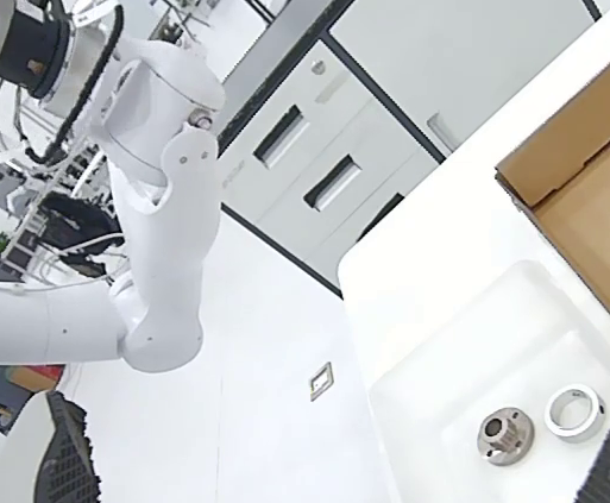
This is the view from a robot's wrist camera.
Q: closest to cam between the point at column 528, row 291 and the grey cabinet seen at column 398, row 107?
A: the point at column 528, row 291
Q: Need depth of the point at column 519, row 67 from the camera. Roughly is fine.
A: 1077 millimeters
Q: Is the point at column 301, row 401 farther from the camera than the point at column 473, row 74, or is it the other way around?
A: the point at column 301, row 401
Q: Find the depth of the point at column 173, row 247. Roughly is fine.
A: 570 millimeters
